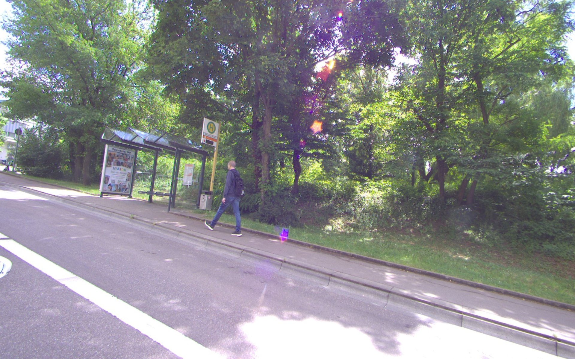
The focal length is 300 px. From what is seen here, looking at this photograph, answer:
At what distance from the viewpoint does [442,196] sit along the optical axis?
12.7 meters

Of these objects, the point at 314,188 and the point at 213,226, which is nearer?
the point at 213,226

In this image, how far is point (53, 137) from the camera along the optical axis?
21.3 metres

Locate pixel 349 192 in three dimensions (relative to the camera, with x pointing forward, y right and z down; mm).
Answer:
(15159, 3107, 234)

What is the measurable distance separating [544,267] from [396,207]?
5559 millimetres

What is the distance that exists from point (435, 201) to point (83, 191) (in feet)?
52.9

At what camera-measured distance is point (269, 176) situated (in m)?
11.4

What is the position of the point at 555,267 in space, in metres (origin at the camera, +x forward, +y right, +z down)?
(8.38, 7.56, 2.17)

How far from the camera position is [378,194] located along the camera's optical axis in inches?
589

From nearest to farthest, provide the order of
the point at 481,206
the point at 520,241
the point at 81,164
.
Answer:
the point at 520,241 → the point at 481,206 → the point at 81,164

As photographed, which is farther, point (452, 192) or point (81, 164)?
point (81, 164)

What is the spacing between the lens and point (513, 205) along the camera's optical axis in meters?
10.7

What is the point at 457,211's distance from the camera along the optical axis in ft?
39.2

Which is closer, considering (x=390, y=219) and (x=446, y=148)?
(x=446, y=148)

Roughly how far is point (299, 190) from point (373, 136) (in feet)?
26.4

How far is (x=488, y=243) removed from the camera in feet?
32.1

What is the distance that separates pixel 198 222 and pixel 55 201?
576cm

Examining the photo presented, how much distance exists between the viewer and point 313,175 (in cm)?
1922

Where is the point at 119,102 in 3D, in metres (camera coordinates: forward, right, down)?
(20.26, -11.61, -5.61)

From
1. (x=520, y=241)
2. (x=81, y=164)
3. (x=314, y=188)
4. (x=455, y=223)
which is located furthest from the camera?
(x=81, y=164)

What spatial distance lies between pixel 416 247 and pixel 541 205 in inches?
174

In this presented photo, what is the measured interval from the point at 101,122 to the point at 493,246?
21607mm

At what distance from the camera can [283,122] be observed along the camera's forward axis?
1432 centimetres
